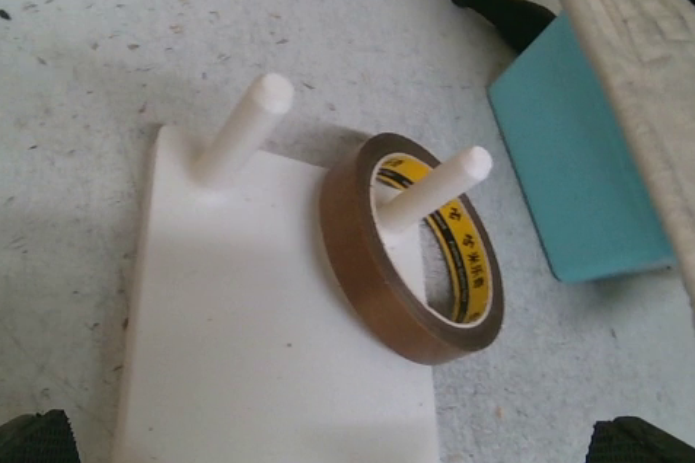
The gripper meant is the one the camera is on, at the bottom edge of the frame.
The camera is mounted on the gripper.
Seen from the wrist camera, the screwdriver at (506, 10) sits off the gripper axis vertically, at 5.4 cm up.
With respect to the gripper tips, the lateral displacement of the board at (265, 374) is 2.5 cm left.
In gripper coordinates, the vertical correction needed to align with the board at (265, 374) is 5.1 cm down.
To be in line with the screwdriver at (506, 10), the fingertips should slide 10.8 cm right.
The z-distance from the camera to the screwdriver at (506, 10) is 36.5 cm.
